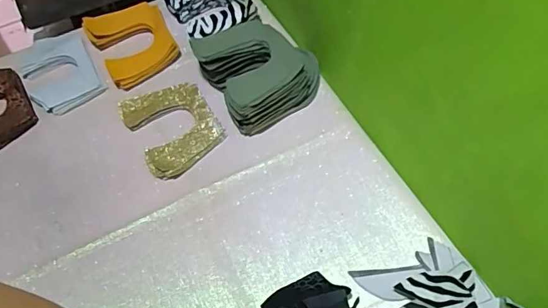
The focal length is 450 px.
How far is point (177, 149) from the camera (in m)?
0.699
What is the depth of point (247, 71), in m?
0.684
